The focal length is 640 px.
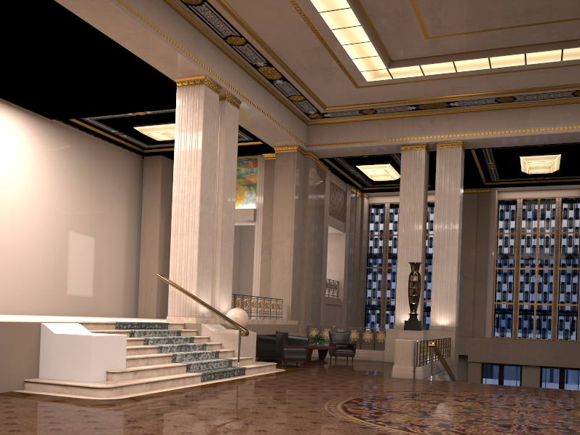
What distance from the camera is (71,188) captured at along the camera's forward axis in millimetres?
18643

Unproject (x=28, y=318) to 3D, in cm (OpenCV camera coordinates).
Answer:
(-470, 181, 1131)

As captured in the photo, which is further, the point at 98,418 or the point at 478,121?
the point at 478,121

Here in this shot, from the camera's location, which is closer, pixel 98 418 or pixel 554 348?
pixel 98 418

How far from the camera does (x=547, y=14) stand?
13.7 meters

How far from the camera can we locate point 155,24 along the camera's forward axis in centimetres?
1259

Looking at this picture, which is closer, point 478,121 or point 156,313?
point 478,121

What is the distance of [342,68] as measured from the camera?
16.4 meters

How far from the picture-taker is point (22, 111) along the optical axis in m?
17.1

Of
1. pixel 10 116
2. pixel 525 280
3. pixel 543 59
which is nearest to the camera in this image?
pixel 543 59

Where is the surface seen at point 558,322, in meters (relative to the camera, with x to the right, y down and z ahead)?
(10.00, 3.90, 23.73)

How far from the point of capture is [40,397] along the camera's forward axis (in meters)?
8.08

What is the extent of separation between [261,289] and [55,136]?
24.5ft

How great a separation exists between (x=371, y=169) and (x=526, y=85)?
6.47 m

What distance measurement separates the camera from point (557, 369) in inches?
905

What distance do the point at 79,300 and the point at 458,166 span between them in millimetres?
11633

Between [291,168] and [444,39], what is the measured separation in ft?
20.8

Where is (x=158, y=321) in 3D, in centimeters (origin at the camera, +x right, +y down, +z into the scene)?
(-315, 246, 1510)

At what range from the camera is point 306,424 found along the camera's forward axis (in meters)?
6.82

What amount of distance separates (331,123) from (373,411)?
43.2ft

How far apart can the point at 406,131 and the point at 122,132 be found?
8.36 m

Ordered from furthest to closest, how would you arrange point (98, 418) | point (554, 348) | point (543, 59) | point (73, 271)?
point (554, 348), point (73, 271), point (543, 59), point (98, 418)

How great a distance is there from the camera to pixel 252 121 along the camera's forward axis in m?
17.6
